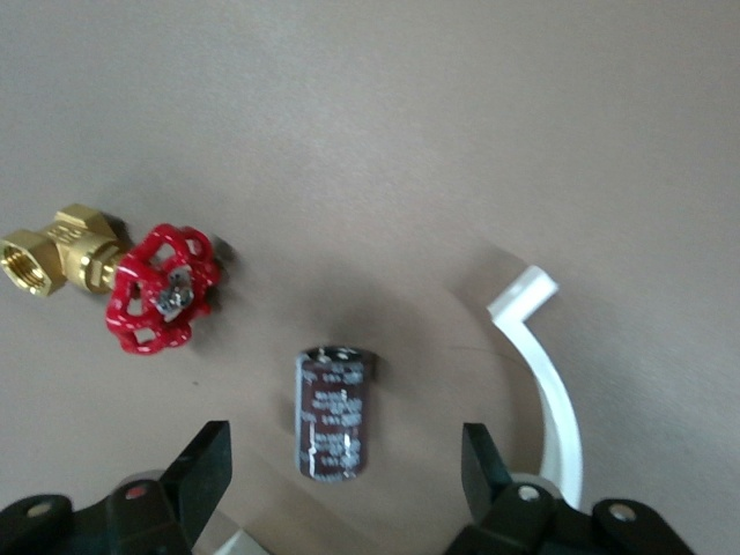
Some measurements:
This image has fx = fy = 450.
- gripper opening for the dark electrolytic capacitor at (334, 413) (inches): 1.1
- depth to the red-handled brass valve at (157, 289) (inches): 6.0
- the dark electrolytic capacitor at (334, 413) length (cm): 5.2
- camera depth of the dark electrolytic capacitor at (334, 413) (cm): 16.8
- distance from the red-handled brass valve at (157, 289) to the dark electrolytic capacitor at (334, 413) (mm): 77
